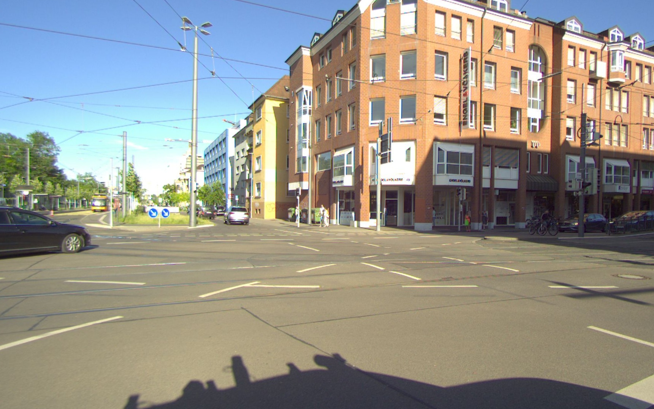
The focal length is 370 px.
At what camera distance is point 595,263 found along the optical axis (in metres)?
9.66

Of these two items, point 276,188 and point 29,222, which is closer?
point 29,222

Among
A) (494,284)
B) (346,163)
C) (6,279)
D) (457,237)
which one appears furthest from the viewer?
(346,163)

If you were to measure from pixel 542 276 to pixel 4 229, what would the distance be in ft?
44.9

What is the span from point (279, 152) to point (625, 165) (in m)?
37.9

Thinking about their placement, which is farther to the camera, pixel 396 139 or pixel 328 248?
pixel 396 139

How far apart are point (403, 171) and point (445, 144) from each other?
12.5ft

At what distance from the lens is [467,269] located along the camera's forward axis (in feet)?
28.5

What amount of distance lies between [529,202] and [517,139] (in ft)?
26.8

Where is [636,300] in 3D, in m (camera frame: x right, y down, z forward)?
(5.14, 1.53, 6.03)

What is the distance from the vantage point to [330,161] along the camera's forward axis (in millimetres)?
33844

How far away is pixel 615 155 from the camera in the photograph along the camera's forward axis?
36568 millimetres

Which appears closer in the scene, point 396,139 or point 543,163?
point 396,139

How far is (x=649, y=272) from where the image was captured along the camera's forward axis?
27.4 feet

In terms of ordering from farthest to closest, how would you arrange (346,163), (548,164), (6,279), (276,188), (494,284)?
(276,188) → (548,164) → (346,163) → (6,279) → (494,284)

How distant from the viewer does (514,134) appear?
31.1m

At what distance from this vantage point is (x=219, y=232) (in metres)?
19.6

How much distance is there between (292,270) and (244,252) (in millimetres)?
3547

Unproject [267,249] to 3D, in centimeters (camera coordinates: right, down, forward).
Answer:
(-199, 143, 1255)

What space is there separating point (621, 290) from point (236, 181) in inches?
2843

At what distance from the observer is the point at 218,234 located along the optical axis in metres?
18.0

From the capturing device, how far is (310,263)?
9338mm

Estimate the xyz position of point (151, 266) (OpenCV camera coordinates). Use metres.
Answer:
(-4.21, 1.43, 9.11)
